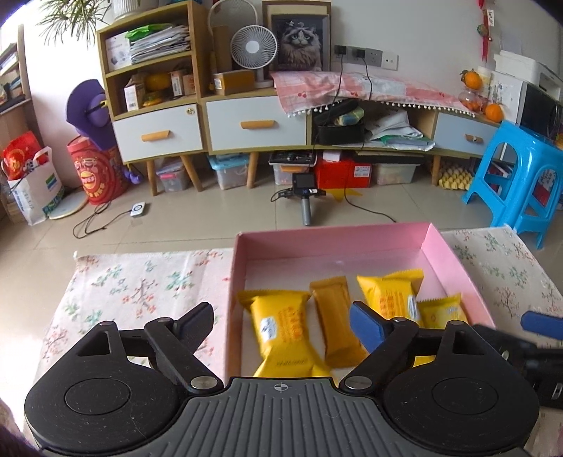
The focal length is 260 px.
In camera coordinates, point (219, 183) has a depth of 108.8 centimeters.
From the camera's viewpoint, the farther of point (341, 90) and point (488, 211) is point (488, 211).
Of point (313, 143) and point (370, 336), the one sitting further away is point (313, 143).
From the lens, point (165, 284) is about 30.3 centimeters away.
